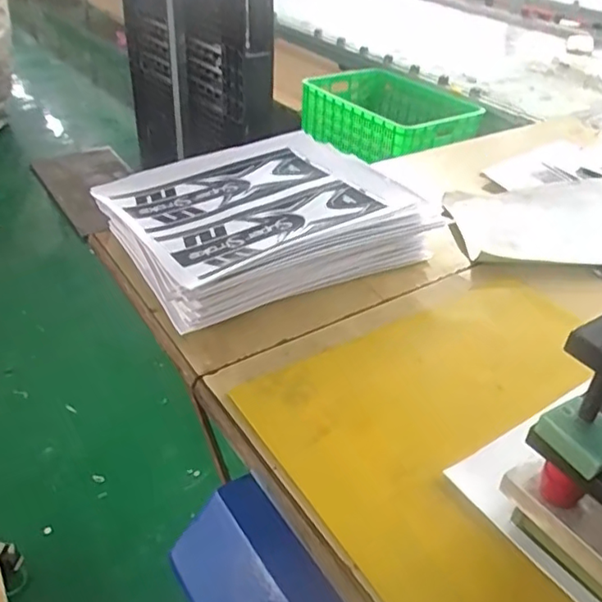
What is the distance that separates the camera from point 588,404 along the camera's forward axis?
0.394 metres

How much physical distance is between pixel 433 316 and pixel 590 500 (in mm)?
281

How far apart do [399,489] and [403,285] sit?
28.5 centimetres

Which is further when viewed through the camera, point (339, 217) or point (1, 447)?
point (1, 447)

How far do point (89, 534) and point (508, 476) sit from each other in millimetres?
1359

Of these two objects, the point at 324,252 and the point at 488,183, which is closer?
the point at 324,252

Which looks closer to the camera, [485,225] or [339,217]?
[339,217]

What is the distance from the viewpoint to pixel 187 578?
48.3cm

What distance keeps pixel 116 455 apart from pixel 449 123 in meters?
1.462

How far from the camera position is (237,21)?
2.351 meters

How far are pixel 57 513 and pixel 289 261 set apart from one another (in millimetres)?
1257

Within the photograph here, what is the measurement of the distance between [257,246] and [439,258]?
0.255 m

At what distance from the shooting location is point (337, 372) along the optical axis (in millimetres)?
560

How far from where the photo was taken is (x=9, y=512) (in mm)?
1538

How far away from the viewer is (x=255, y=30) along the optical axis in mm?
2479

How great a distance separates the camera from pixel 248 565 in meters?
0.460

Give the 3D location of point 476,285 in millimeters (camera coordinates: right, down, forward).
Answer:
(214, -19, 730)

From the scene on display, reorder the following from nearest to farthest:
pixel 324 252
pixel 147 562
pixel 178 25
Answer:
1. pixel 324 252
2. pixel 147 562
3. pixel 178 25

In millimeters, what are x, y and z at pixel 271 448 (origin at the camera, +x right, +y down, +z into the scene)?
(-25, 126, 512)

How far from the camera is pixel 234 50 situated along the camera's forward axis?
2475 mm

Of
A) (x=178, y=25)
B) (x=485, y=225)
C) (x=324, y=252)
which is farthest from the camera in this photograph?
(x=178, y=25)

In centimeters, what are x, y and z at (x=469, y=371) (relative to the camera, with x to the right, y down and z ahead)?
(16.6, 7.0, 59.0)

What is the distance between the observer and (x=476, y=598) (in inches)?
16.40
